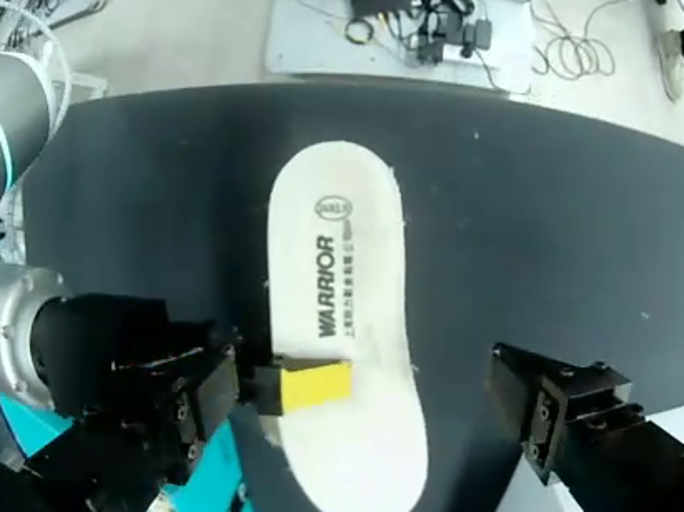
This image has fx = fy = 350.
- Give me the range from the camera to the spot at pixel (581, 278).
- 308 millimetres
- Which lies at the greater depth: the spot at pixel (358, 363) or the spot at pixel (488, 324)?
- the spot at pixel (488, 324)
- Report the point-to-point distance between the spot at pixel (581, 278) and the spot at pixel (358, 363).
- 276 millimetres
